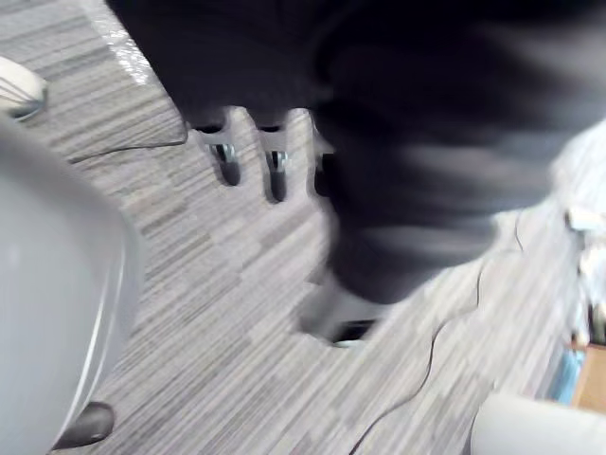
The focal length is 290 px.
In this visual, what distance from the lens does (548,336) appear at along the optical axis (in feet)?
4.77

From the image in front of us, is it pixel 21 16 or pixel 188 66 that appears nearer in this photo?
pixel 188 66

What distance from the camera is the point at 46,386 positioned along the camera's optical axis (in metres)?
0.16

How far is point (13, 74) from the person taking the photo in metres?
0.47

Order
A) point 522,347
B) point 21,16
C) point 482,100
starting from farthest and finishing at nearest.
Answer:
point 522,347 → point 21,16 → point 482,100

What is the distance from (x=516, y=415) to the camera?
0.98 metres

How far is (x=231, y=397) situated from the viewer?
63.0 cm

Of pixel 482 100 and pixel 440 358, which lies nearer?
pixel 482 100

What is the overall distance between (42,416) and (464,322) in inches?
46.61

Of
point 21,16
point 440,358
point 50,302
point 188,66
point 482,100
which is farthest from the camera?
point 440,358

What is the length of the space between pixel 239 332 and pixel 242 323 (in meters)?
0.02

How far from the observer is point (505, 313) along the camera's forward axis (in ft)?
4.05

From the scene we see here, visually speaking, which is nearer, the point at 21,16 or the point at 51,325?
the point at 51,325

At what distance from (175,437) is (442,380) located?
0.84 meters

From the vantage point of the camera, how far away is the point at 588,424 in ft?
2.74

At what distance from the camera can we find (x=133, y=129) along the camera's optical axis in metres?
0.56

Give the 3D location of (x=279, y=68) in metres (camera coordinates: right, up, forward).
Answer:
(-0.007, 0.040, 0.068)

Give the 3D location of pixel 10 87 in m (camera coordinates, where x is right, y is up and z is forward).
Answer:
(-0.502, 0.252, 0.470)

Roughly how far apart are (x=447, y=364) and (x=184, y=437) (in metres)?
0.85

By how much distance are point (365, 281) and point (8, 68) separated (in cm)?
71.9

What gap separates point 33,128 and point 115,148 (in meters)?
0.12

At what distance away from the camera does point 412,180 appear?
5.8 cm

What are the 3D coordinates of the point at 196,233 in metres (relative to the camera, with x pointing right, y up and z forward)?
(-0.242, 0.009, 0.606)
